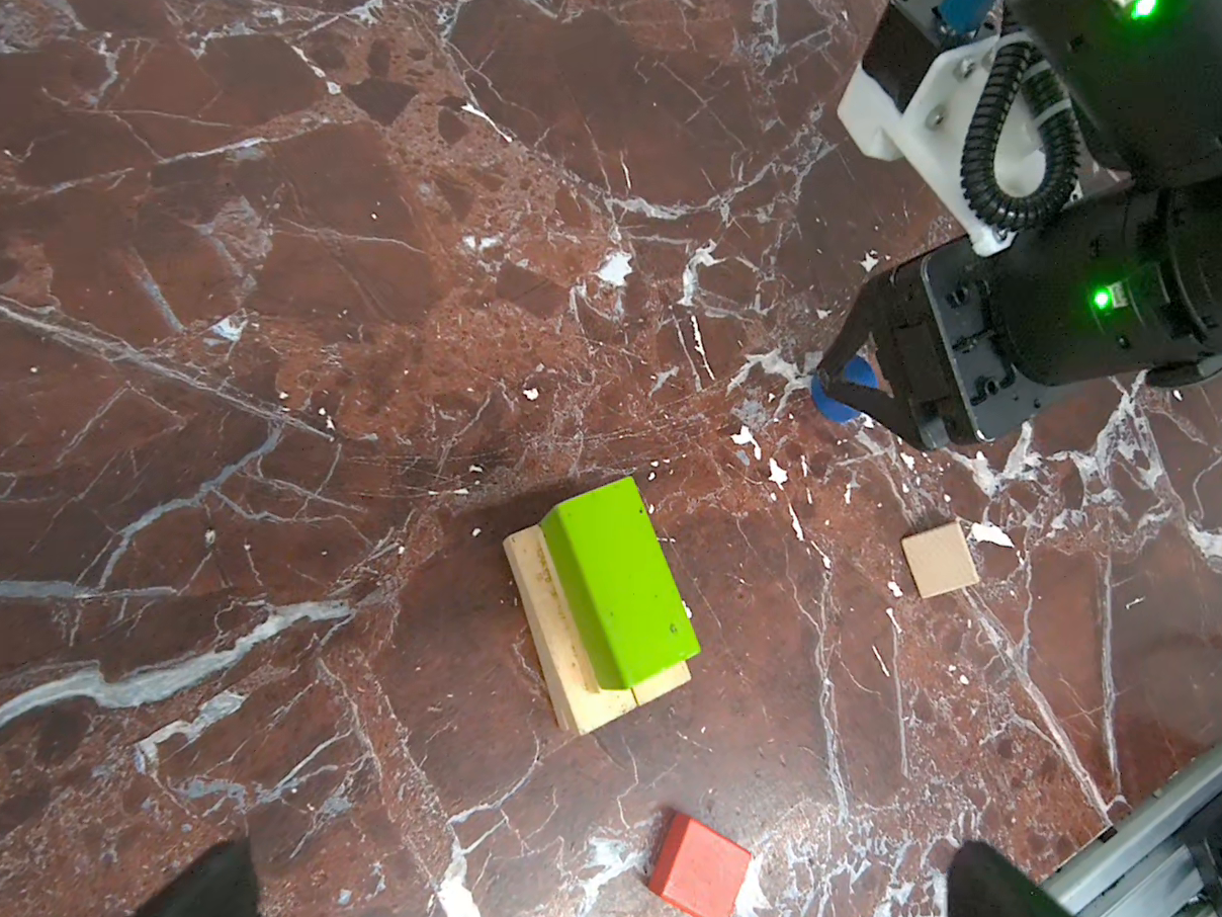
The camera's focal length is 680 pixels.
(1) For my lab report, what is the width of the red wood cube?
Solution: 3.5 cm, roughly.
